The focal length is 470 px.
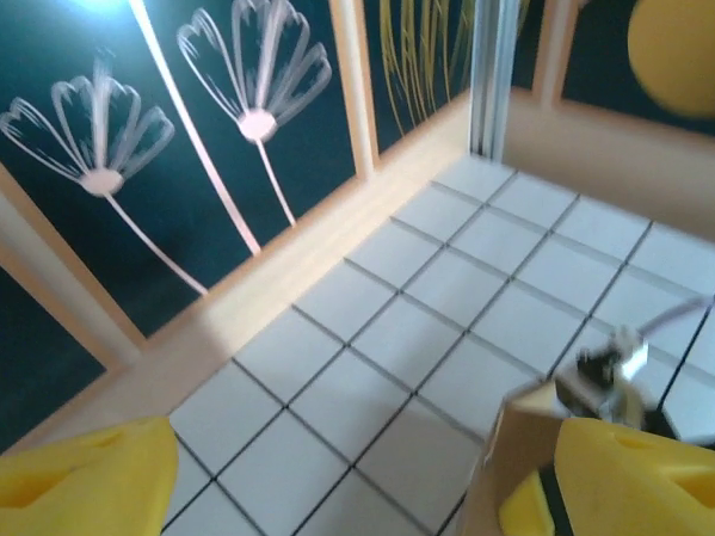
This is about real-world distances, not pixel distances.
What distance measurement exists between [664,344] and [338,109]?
44.0cm

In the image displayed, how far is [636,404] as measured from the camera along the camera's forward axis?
284mm

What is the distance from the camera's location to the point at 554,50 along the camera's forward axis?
0.62 meters

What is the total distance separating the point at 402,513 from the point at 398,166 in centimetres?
42.9

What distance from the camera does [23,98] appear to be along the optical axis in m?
0.30

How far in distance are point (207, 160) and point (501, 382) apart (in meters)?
0.37

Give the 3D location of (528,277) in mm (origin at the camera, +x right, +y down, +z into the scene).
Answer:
(216, 12, 595)

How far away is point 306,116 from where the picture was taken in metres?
0.49

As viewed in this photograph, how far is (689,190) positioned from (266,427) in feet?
1.98

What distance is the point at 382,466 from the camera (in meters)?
0.47

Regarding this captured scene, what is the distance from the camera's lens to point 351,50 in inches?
19.39

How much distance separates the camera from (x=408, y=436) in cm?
48.1

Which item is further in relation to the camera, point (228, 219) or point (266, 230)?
point (266, 230)

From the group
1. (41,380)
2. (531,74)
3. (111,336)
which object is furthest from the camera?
(531,74)

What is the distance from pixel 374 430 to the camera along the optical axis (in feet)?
1.61

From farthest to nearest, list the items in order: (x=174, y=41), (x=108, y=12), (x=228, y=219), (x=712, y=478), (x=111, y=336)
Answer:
1. (x=228, y=219)
2. (x=111, y=336)
3. (x=174, y=41)
4. (x=108, y=12)
5. (x=712, y=478)

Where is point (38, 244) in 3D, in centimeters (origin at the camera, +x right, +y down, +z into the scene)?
(-23.5, -1.8, 34.5)

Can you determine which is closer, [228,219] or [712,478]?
[712,478]

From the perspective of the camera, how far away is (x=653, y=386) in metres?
0.48

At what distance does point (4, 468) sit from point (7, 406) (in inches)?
15.76

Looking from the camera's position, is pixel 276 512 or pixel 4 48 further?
pixel 276 512

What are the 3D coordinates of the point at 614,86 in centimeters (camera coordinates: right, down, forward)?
(32.9, -23.3, 59.9)

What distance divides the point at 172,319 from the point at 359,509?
0.26 metres
